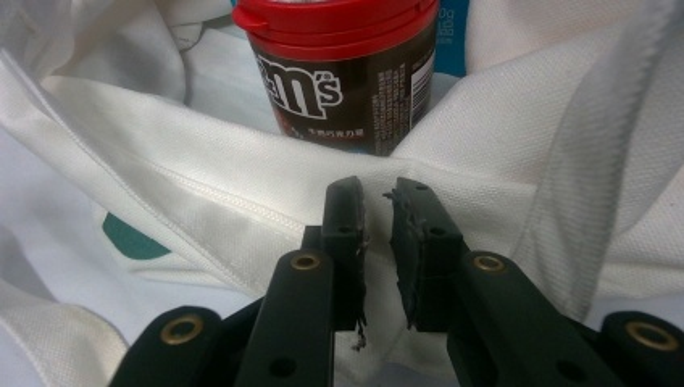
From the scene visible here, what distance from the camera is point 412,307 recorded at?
77 mm

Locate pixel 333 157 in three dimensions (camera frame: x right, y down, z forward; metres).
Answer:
(-0.002, -0.011, 0.104)

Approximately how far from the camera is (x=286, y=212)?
10.5 centimetres

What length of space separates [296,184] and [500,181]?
0.056m

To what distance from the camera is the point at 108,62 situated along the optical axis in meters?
0.174

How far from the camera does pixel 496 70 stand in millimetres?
105

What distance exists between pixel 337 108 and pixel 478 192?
0.161 feet

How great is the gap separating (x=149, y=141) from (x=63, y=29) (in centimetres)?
8.8

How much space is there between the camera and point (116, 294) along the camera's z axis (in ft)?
0.422

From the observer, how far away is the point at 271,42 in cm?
9.7

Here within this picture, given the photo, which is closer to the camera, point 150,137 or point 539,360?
point 539,360

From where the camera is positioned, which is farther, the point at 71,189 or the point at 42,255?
the point at 71,189

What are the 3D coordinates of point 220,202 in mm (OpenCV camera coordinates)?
(-37, 3, 108)

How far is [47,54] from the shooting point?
0.460 ft

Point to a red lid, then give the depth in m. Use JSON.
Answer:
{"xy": [341, 29], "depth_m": 0.090}

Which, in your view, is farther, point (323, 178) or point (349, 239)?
point (323, 178)

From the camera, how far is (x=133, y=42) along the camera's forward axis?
0.614 ft
